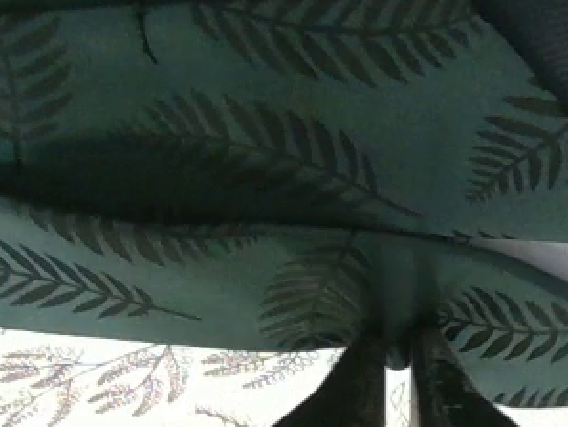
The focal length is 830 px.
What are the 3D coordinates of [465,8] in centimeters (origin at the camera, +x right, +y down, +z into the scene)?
(2.3, -2.6, 10.5)

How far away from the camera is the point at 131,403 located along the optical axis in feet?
0.556

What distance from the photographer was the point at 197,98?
4.66 inches

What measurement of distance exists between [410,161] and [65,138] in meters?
0.050

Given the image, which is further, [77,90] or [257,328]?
[257,328]

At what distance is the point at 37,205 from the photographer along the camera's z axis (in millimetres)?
132

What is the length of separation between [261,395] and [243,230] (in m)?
0.046

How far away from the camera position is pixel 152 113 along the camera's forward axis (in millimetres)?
121

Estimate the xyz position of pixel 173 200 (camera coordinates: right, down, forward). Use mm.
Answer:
(-17, -2, 131)

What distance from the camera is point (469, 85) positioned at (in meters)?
0.111

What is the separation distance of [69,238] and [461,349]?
67mm

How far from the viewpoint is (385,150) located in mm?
121

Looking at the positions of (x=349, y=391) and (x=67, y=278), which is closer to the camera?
(x=349, y=391)

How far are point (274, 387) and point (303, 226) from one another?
4.4cm

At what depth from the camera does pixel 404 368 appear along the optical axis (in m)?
0.147

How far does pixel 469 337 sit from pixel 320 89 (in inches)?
2.11

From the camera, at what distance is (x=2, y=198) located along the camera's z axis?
0.132 metres

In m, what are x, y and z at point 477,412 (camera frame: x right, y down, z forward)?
(0.024, 0.024, 0.098)

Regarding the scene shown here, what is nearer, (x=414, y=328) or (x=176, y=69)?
(x=176, y=69)

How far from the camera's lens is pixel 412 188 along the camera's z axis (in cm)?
12.5
